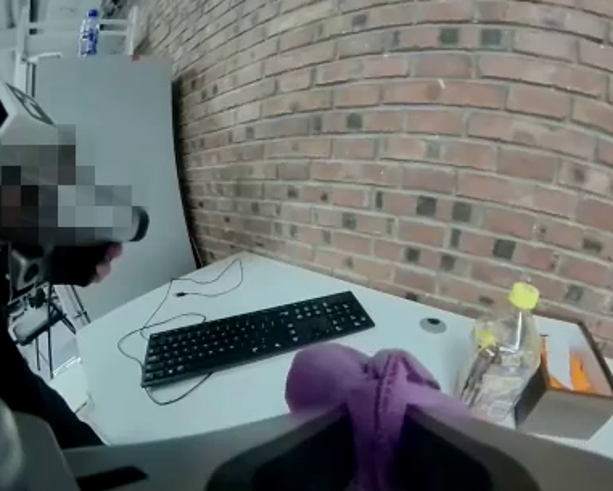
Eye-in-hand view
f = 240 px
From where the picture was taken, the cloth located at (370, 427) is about 3.1 inches away.
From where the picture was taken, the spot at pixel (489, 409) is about 7.7 inches away.
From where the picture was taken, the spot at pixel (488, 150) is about 14.4 inches away.
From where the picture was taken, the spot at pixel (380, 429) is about 3.0 inches away.
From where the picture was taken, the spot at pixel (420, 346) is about 15.3 inches away.
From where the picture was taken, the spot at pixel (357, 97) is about 20.2 inches away.
